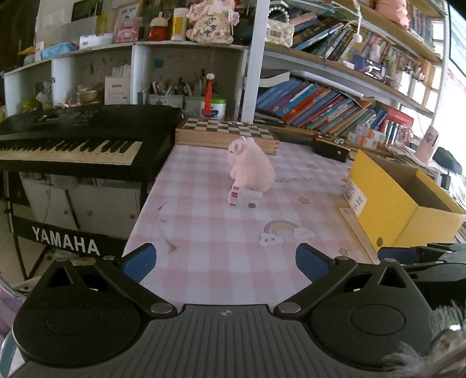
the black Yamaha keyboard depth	0.51 metres.
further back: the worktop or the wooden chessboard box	The wooden chessboard box.
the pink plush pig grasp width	0.08 metres.
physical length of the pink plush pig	0.11 metres.
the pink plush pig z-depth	0.38 metres.
